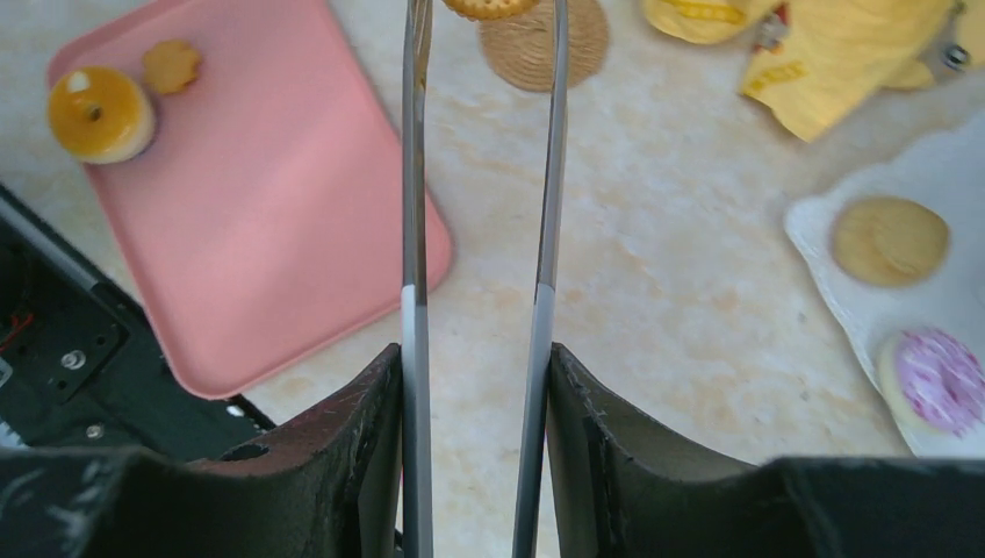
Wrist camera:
Using the camera's axis convention (x right, y down, z forward), give the vector in centimeters that goes from the gripper's fingertips to the orange round pastry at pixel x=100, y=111.

(-28.4, -14.6, 21.5)

Could you estimate how far the round beige toy biscuit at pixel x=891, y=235 is from the gripper's fingertips in each direction? Please give signed x, y, z in centimeters, where the axes are x right, y down, z forward.

(27.1, -5.2, 18.4)

